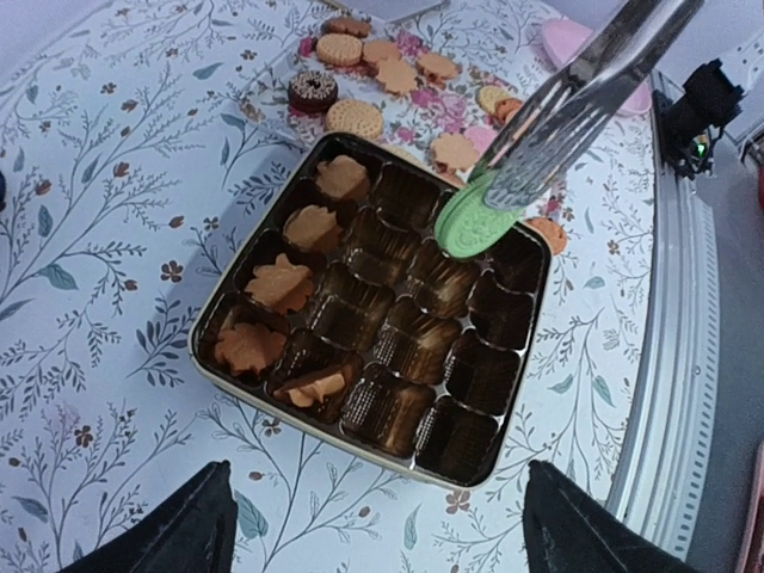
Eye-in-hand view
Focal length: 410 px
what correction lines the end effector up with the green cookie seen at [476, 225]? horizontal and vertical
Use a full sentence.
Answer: The horizontal and vertical correction to target the green cookie seen at [476, 225] is 38 millimeters to the right and 40 millimeters up.
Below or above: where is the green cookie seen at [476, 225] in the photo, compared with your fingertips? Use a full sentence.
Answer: The green cookie seen at [476, 225] appears above the fingertips in the photo.
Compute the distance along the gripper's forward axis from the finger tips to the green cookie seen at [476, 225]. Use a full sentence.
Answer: Only counting the approach direction, the green cookie seen at [476, 225] is forward of the fingertip plane by 89 millimeters.
